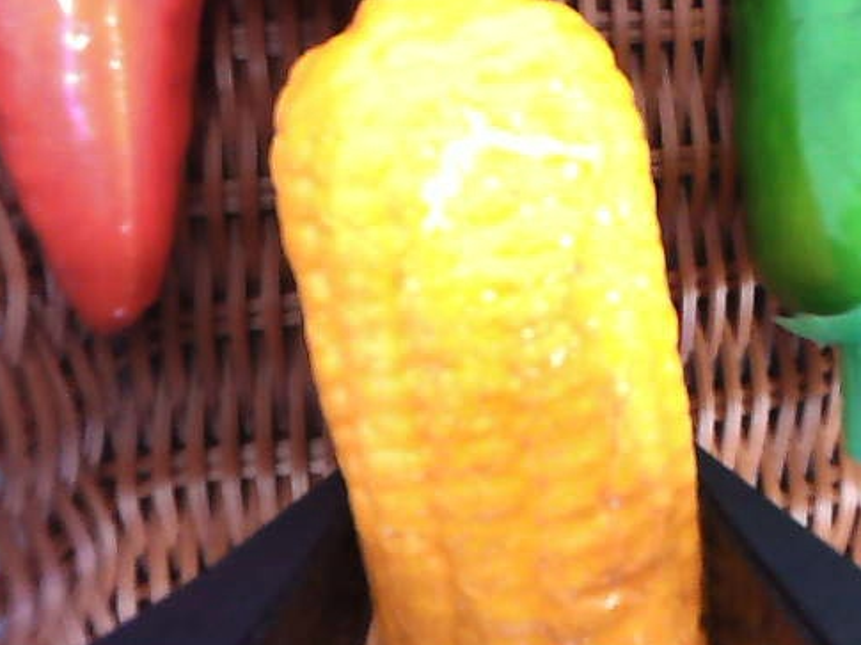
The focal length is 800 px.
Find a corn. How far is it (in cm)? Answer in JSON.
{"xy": [503, 338], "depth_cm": 7.9}
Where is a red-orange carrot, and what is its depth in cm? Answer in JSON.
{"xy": [75, 71], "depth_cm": 10.5}
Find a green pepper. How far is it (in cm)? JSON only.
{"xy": [858, 109], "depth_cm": 11.3}
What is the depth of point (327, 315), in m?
0.083
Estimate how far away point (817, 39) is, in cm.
11.7
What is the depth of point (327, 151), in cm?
8.0
